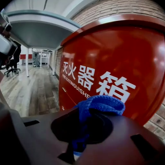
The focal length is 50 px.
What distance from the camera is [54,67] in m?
1.272

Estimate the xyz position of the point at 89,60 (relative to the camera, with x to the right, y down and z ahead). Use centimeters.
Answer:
(1.3, -4.1, 8.5)

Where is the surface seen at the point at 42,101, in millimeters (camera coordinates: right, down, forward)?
(-444, 210, 443)

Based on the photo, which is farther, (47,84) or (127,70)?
(47,84)

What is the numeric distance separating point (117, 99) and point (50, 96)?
69.4 centimetres

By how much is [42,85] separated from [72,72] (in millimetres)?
896

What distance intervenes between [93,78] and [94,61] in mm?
30

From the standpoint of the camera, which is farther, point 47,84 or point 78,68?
point 47,84

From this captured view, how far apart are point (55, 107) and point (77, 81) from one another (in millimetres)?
474

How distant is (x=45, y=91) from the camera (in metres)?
0.609

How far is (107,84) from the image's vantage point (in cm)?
6.5

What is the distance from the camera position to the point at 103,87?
7.0 centimetres

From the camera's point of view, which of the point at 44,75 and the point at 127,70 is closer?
the point at 127,70

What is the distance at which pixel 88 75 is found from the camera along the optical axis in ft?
0.297

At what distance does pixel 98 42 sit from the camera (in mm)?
66

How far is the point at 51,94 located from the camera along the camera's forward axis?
57.8 centimetres

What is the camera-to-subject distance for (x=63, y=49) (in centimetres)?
18.7

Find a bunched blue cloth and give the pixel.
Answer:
(101, 103)
